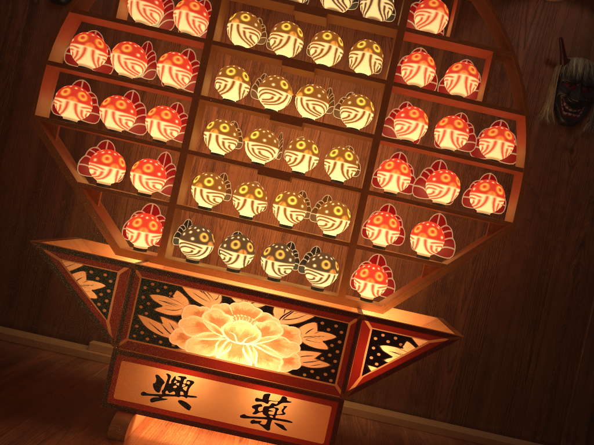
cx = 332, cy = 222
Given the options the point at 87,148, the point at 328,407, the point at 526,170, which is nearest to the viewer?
the point at 328,407

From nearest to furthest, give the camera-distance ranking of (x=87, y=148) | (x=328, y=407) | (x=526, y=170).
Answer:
(x=328, y=407), (x=526, y=170), (x=87, y=148)

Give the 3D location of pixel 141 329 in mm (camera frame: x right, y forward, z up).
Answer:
(-708, 1900, -399)

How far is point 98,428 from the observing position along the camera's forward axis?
1.89 meters

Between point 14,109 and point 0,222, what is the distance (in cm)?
58

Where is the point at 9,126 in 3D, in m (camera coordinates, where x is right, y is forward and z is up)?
(-1.66, 2.63, 0.50)

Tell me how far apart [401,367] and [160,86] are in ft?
4.69

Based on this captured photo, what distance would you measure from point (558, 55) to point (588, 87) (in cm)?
23

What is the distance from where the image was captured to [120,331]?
190cm

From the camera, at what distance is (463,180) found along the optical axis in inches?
105

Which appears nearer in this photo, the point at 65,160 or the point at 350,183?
the point at 65,160

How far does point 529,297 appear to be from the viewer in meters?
2.67

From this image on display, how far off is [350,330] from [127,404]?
0.87 metres

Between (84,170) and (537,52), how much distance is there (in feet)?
7.38

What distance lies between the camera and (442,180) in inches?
79.7

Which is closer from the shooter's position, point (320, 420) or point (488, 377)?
point (320, 420)

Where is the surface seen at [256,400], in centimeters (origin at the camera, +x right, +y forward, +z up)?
(-28, 191, -66)

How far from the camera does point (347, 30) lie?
8.68 ft

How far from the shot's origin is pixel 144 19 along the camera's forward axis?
80.2 inches

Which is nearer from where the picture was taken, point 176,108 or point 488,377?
point 176,108

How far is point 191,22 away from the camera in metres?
2.01

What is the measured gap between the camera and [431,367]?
2.67m

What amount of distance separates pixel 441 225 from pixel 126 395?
1390 millimetres
